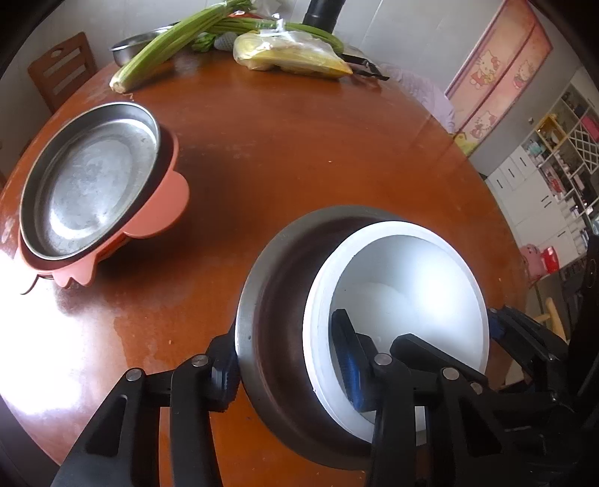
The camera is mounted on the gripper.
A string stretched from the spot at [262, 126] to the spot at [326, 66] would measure 9.1 in.
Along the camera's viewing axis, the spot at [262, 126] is 8.7 in out.
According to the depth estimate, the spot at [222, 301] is 5.3 in from the camera.
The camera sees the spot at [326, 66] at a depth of 12.0 in.
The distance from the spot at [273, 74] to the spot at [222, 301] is 14.9 in.
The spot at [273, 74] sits 12.0 in from the camera.
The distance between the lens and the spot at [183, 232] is 5.8 in.
